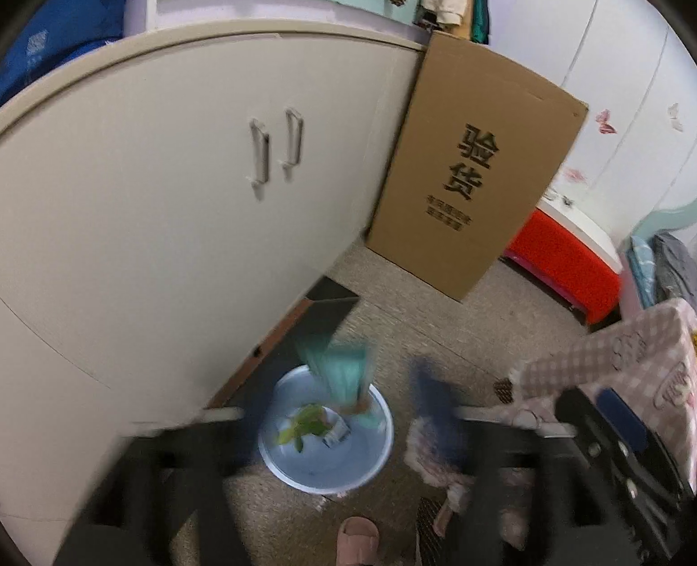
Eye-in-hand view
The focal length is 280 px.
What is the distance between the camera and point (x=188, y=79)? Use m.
0.171
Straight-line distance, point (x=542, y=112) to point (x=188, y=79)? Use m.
0.707
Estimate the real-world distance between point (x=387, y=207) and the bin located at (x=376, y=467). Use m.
0.766
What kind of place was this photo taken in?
It looks like a room in a home, with a speckled grey floor.
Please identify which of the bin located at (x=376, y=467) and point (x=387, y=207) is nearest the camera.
bin located at (x=376, y=467)
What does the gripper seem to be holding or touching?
It's too blurry to be certain, but there seems to be a blurred teal object between the gripper's fingers.
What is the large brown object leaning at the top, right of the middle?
A cardboard box with Chinese characters
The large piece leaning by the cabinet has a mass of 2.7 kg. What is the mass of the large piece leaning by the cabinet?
Its mass is 2.7 kg.
